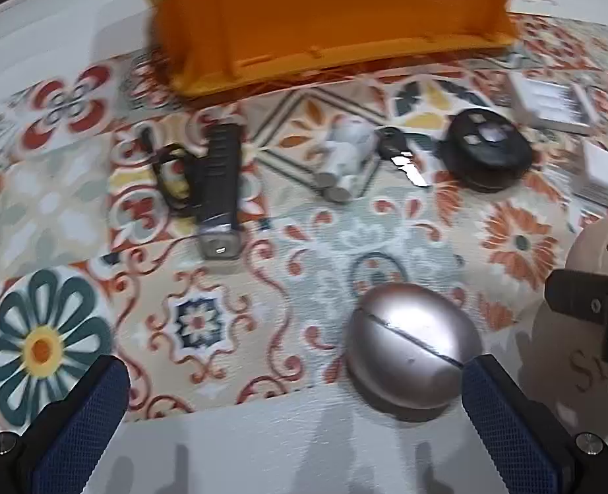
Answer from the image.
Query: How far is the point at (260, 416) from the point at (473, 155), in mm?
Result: ~178mm
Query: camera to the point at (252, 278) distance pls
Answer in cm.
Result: ~20.3cm
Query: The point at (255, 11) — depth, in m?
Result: ~0.219m
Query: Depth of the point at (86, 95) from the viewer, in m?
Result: ~0.275m
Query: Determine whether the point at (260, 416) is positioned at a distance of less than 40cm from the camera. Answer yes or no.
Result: yes
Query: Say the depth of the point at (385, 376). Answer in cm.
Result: ~15.8cm
